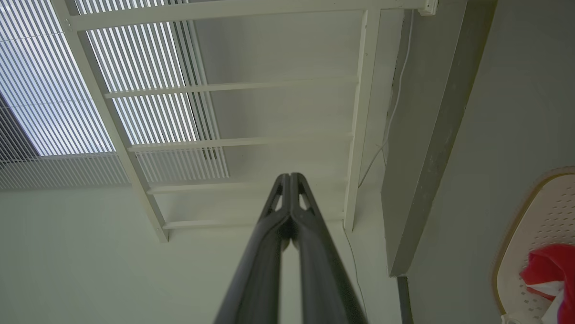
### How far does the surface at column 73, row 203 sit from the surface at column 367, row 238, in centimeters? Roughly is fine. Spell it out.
one hundred forty-eight centimetres

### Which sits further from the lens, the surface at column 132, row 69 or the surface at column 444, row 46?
the surface at column 132, row 69

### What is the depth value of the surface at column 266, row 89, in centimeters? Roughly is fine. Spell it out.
ninety-four centimetres

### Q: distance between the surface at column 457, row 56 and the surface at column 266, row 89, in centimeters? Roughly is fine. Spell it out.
sixty-two centimetres

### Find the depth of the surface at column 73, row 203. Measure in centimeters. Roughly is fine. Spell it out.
one hundred sixteen centimetres

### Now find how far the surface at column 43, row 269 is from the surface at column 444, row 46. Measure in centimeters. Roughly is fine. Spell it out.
one hundred eighty-five centimetres

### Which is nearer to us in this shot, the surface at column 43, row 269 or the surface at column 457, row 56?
the surface at column 457, row 56

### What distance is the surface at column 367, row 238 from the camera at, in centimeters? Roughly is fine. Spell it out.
one hundred five centimetres

